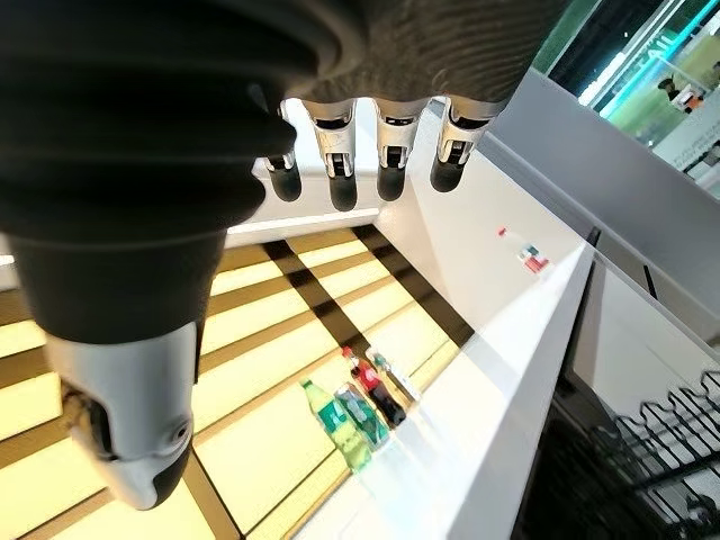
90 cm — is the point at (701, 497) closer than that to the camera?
Yes
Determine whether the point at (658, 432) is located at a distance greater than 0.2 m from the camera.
Yes
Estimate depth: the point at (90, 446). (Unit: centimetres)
About 7.5 cm
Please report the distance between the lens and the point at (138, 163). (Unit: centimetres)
About 5.4 cm
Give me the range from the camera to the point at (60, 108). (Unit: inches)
About 1.9 in
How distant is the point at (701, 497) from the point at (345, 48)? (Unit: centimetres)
About 54.5 cm
